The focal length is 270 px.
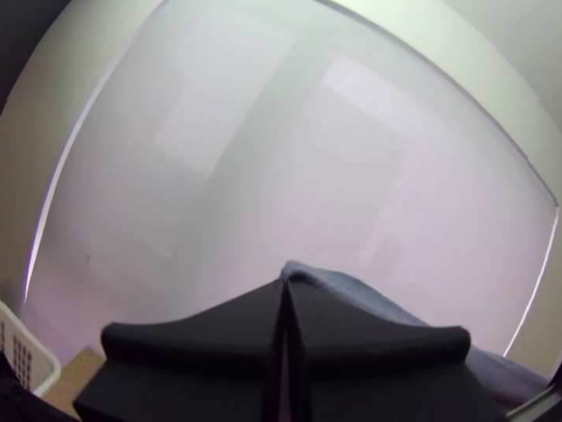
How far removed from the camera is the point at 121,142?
0.643m

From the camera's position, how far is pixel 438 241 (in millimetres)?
724

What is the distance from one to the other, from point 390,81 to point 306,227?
0.518 metres

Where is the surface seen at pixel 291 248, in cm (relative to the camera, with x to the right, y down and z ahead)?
(2.7, 9.6, 68.2)

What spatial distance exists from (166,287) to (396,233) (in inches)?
25.43

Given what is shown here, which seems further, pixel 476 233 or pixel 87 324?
pixel 476 233

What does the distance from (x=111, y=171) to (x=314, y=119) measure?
58.2 cm

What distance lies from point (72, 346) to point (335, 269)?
0.892 meters

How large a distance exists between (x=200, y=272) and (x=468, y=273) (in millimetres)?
850

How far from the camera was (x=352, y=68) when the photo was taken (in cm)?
70.2

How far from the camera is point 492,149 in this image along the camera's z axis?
0.749 m

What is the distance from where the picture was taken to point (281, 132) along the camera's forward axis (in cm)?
68.2

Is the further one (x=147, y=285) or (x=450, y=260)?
(x=450, y=260)

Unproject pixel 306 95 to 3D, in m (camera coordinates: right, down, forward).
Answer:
(0.069, -0.316, 0.689)

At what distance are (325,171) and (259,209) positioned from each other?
0.646 feet

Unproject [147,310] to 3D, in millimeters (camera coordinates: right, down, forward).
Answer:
(-367, 272, 640)

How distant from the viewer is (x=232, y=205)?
669 millimetres

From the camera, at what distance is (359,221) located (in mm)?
701

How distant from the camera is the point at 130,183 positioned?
0.644 metres

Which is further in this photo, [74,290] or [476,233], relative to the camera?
[476,233]

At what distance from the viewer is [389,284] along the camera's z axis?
2.322 feet
